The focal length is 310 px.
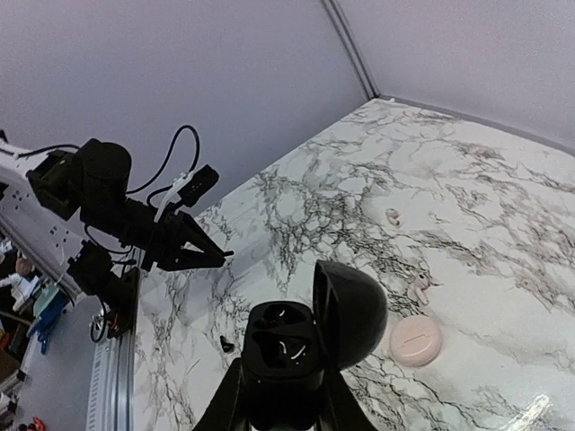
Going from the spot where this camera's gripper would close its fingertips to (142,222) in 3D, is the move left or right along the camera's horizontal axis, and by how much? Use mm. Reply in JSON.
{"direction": "left", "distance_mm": 174}

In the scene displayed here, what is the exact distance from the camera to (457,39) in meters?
0.404

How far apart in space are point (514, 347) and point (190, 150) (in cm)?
71.9

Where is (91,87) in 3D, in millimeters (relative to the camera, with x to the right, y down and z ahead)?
(-430, -287, 577)

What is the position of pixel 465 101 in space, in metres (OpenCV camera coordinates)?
(0.349, -0.211, 0.482)

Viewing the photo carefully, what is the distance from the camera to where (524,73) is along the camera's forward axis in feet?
1.053

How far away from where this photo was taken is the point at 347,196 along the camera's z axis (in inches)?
19.02

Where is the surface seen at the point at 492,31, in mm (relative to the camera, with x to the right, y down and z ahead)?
(316, -269, 328)

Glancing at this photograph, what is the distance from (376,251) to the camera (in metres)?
0.367

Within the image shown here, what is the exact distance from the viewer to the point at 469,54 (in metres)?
0.401

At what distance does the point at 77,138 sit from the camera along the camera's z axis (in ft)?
2.005

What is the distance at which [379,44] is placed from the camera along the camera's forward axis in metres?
0.620

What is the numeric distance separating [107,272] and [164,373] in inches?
10.30

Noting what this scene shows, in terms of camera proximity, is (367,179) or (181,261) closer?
(181,261)

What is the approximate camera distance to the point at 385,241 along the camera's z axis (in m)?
0.371

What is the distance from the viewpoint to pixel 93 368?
463 millimetres

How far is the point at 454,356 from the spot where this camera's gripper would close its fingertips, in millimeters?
215

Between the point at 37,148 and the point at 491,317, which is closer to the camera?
the point at 491,317

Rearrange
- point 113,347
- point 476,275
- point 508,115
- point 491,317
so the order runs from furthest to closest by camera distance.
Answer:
point 113,347 > point 508,115 > point 476,275 > point 491,317

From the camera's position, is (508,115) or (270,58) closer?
(508,115)

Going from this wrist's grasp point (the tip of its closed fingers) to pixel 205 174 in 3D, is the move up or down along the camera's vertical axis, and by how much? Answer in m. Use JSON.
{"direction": "up", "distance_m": 0.100}

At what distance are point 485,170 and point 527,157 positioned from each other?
2.76 inches

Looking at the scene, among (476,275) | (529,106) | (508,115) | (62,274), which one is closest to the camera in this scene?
(476,275)

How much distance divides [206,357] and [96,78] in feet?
2.049

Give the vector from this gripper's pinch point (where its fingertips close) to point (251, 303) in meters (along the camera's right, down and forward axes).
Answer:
(-0.040, 0.071, 0.316)

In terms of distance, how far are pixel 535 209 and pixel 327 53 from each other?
62.5cm

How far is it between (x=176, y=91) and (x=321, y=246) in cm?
49.3
